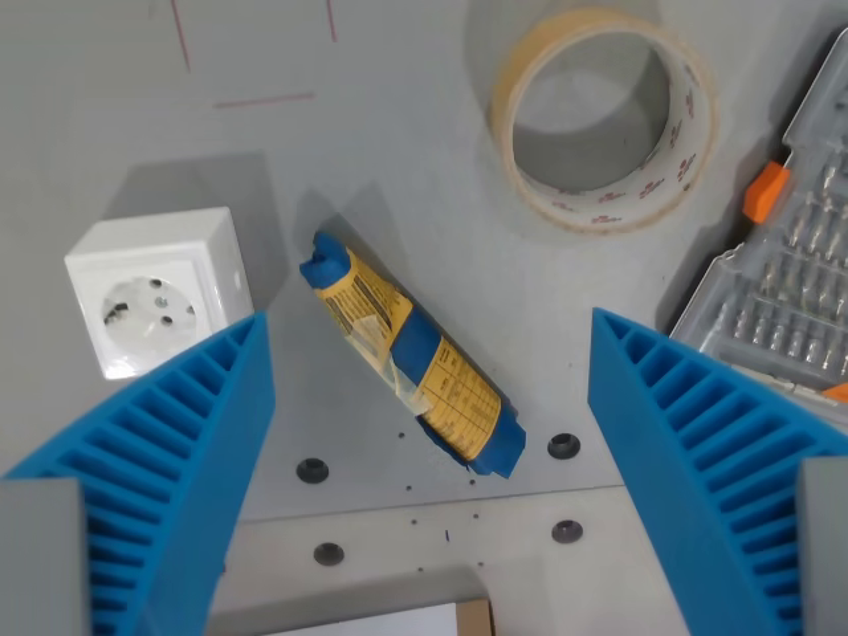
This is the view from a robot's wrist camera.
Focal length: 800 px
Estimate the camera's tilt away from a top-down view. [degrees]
around 26°

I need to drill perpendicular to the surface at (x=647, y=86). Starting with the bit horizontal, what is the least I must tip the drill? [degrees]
around 90°

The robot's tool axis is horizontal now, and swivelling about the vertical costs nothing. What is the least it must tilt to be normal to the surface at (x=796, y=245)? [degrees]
around 86°

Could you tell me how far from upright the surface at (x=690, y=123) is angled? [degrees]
around 2°

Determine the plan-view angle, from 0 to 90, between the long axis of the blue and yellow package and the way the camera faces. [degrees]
around 38°

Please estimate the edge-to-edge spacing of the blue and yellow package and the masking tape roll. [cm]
around 7.7 cm

